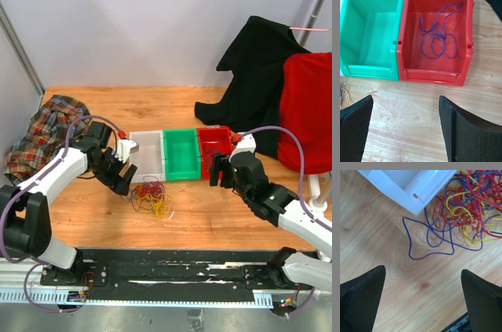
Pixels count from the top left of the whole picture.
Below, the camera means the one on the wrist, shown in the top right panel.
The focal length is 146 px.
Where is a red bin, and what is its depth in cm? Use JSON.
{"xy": [464, 54], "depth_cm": 23.6}
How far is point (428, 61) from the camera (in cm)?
31.0
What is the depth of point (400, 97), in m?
0.308
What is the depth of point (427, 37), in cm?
32.1
